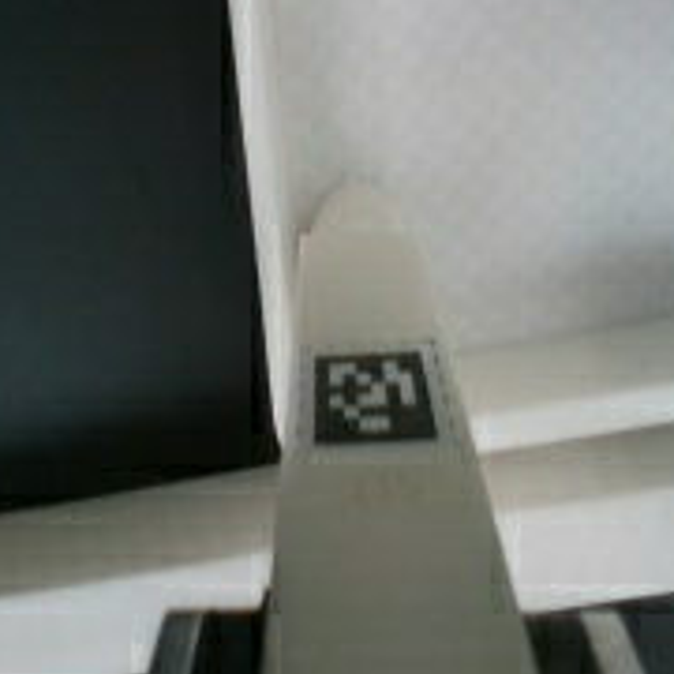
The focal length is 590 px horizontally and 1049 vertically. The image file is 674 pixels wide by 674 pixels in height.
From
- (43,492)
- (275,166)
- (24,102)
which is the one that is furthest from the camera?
(43,492)

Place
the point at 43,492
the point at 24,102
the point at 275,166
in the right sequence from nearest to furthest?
the point at 275,166, the point at 24,102, the point at 43,492

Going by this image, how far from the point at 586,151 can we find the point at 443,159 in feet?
0.139

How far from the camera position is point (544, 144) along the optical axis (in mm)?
177

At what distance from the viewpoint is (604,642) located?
8.4 centimetres

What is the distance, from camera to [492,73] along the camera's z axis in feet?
0.566

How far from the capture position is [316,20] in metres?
0.171

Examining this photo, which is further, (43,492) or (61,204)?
(43,492)

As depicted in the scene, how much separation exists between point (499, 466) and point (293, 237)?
2.95 inches

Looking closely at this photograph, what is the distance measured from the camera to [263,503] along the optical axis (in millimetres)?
193

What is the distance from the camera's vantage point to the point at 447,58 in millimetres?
172

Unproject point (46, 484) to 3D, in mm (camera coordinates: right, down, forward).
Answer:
(-101, 29, 208)

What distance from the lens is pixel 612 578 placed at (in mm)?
174

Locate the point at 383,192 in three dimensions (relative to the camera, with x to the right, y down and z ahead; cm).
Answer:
(1.4, -2.5, 18.0)

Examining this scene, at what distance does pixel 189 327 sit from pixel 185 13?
0.056 metres

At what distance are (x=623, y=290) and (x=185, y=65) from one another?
140 millimetres

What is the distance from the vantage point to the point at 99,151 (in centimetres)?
18.3

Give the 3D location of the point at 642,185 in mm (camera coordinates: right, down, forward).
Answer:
(92, -26, 178)

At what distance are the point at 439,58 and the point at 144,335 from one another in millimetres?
106

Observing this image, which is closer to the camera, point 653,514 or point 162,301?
point 653,514

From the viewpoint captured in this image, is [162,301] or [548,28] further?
[162,301]

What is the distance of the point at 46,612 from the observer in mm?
183

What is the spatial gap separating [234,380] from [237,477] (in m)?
0.019
